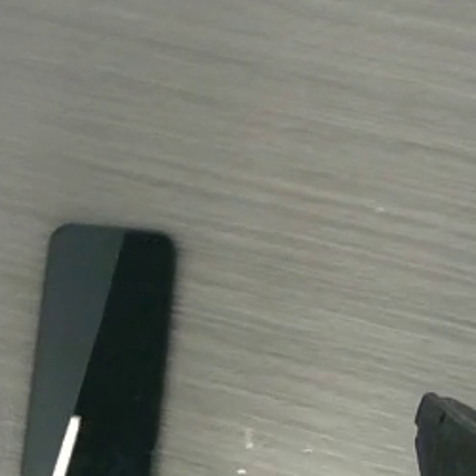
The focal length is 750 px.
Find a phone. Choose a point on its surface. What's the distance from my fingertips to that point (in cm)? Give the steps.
Where the fingertips would meet: pixel (200, 408), depth ≈ 14.9 cm
Phone: pixel (107, 292), depth ≈ 40.2 cm
Forward = object depth − fingertip depth = 40.2 − 14.9 = 25.3 cm
Right of the fingertips ≈ -5.5 cm
Down from the fingertips ≈ -3.1 cm
Total distance = √(forward² + right² + down²) = √(25.3² + (-5.5)² + (-3.1)²) = 26.1 cm
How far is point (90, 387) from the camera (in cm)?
39.7
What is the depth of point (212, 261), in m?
0.408
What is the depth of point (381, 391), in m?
0.397
